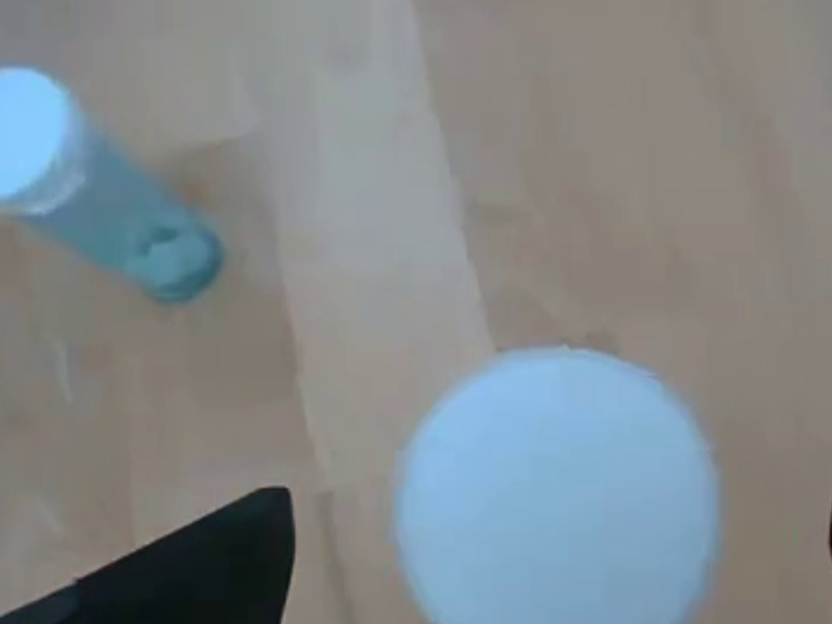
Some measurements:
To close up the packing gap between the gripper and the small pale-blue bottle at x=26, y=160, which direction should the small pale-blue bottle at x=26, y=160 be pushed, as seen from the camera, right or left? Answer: Right
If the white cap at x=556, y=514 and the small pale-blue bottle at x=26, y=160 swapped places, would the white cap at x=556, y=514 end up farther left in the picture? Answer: Yes
